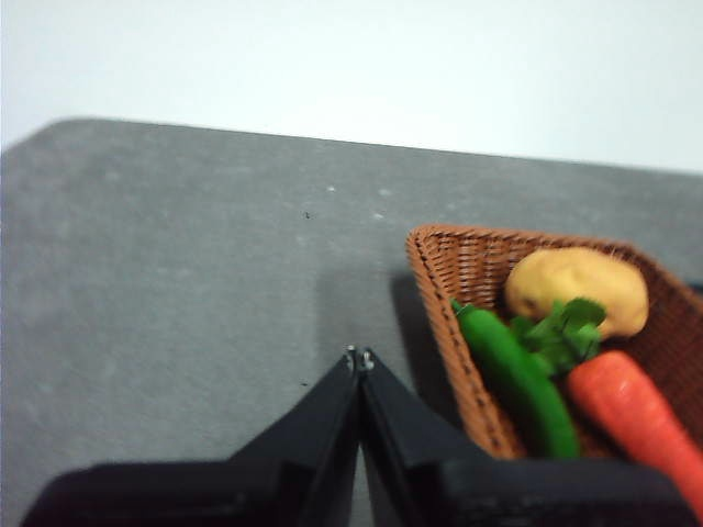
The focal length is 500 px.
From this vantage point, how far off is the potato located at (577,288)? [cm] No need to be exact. Approximately 33 cm
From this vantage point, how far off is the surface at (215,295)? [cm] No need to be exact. Approximately 37 cm
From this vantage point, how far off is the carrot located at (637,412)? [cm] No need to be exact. Approximately 26 cm
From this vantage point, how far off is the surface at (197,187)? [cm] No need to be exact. Approximately 53 cm
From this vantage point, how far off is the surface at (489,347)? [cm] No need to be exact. Approximately 30 cm
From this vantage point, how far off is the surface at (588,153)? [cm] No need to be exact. Approximately 79 cm
